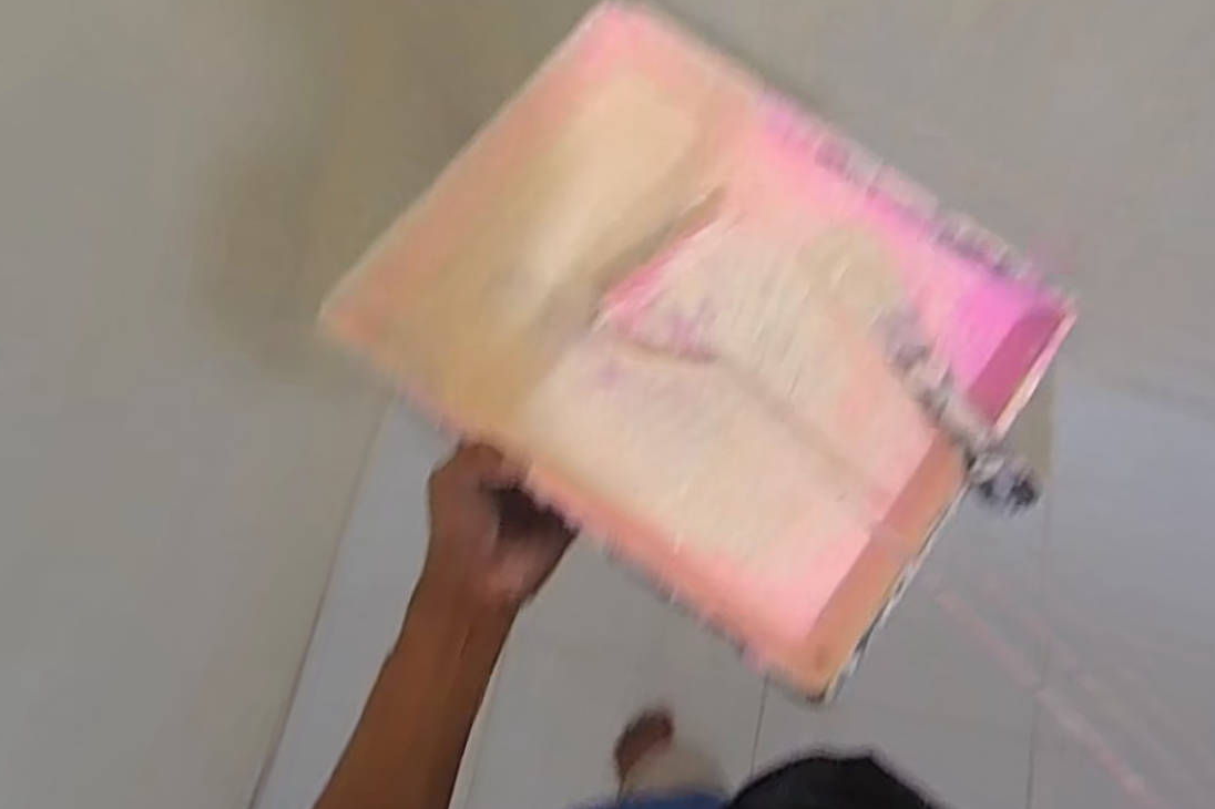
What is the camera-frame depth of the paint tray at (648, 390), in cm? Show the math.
Opposite edges: (467, 143), (948, 515)
True size parallel to the image plane ≈ 36.9 cm
Size in the image = √((948 − 467)² + (515 − 143)²) = 608 px
Focal length ≈ 850 px
Distance = focal length × true size / size in the image = 850 × 36.9 / 608 = 51.6 cm
